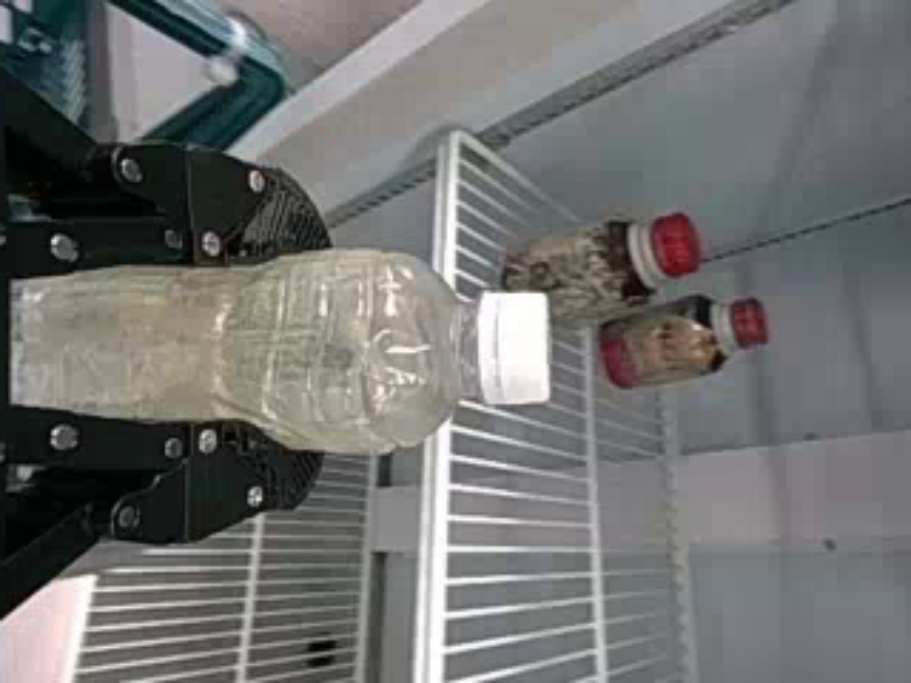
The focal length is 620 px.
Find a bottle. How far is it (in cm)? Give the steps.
Pixel: (323, 345)
Edges: (280, 260), (280, 442)
Apparent size = 442 - 260 = 182 px
Physical size ≈ 4.5 cm
Depth = focal length · physical size / apparent size = 620 · 4.5 / 182 = 15.3 cm
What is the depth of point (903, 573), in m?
0.497
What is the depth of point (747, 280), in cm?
63.1
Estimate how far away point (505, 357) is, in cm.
15.7
